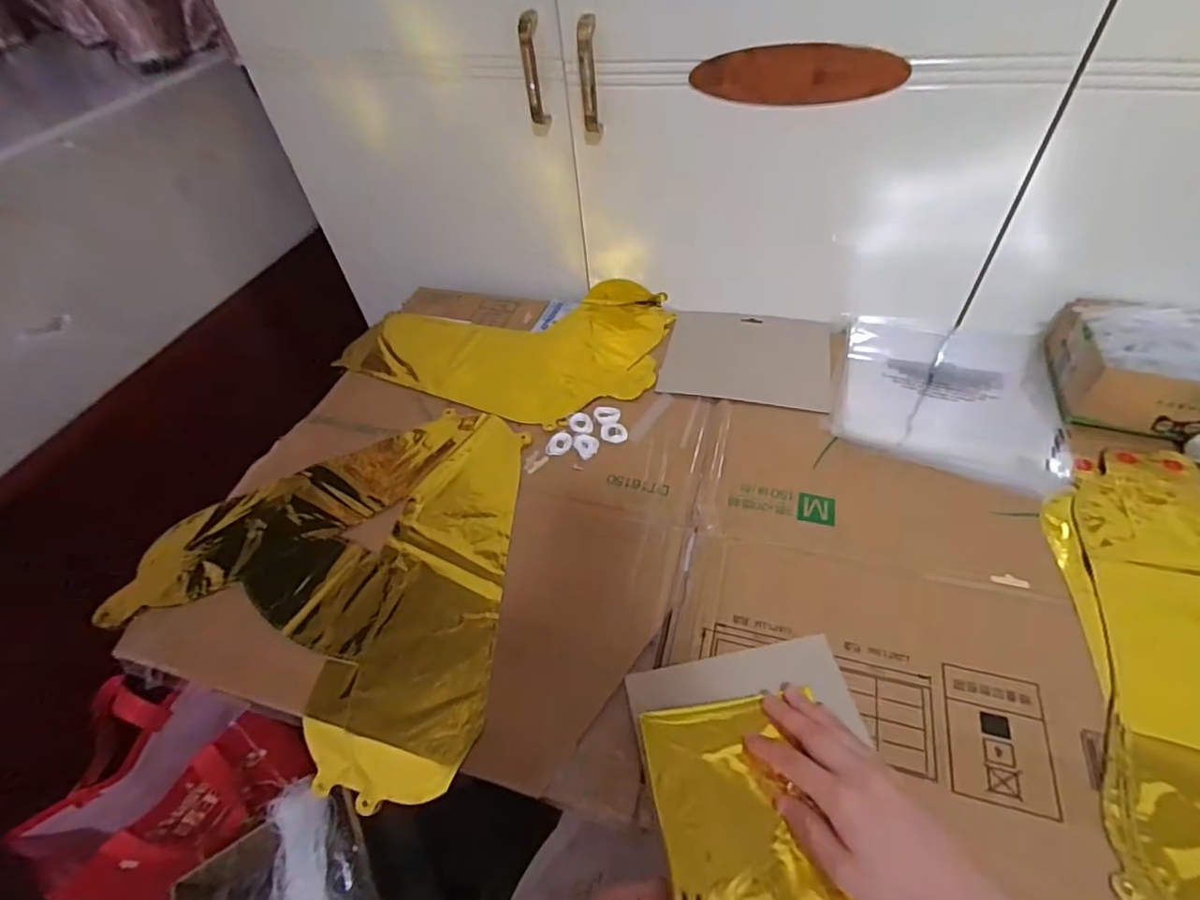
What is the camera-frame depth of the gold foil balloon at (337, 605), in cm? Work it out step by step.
Opposite edges: (526, 438), (305, 741)
Physical size across the line of sight ≈ 35.1 cm
Apparent size = √((526 − 305)² + (741 − 438)²) = 375 px
Focal length ≈ 570 px
Depth = focal length × physical size / apparent size = 570 × 35.1 / 375 = 53.4 cm
